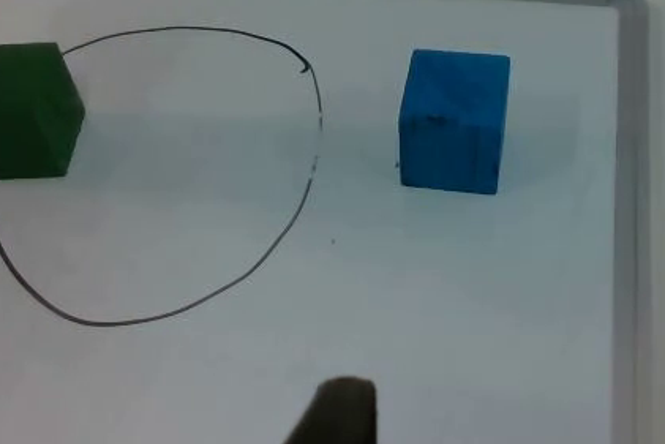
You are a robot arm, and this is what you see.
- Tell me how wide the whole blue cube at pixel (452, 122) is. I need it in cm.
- 4.8 centimeters
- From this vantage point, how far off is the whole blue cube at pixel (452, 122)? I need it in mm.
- 441 millimeters
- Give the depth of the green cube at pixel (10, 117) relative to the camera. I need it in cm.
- 45.5 centimeters
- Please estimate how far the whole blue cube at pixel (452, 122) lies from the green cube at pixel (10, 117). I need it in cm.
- 20.8 centimeters
